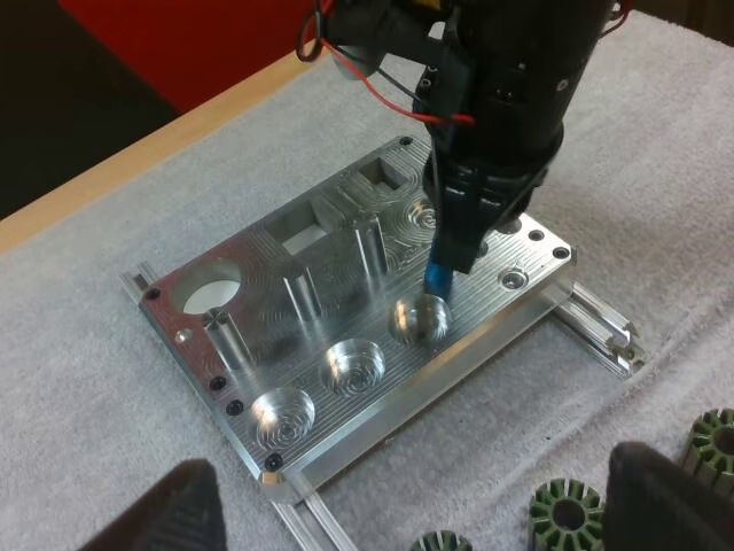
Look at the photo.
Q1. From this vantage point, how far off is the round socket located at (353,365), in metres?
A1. 0.414 metres

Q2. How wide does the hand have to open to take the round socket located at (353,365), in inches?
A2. 1.6 inches

